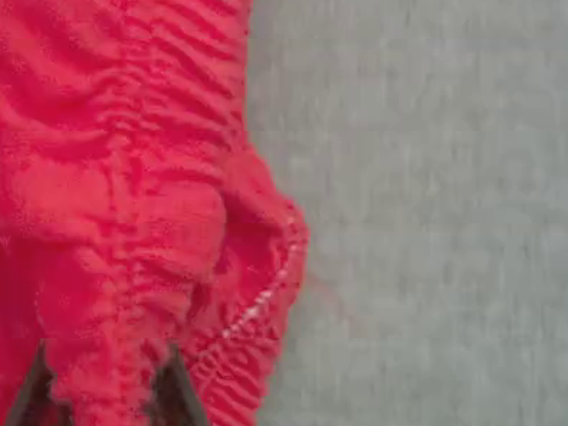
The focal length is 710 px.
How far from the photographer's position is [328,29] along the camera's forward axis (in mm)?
146

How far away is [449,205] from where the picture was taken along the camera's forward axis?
0.133m

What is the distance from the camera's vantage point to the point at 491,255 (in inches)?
5.09

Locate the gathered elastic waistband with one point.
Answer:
(153, 124)

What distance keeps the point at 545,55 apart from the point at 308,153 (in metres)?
0.044

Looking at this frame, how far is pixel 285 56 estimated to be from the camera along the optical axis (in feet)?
0.472

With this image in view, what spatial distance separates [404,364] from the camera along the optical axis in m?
0.122

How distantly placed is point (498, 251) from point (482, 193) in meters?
0.010

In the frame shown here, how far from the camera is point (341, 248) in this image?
0.129m

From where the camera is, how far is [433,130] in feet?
0.453

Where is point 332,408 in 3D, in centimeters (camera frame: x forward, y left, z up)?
(11.9, -0.8, -3.2)

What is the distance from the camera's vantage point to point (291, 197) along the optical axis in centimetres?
13.2

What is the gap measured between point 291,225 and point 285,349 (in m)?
0.021

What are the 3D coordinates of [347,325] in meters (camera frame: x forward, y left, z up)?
(0.124, -0.010, -0.019)

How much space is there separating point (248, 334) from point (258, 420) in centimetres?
1.5
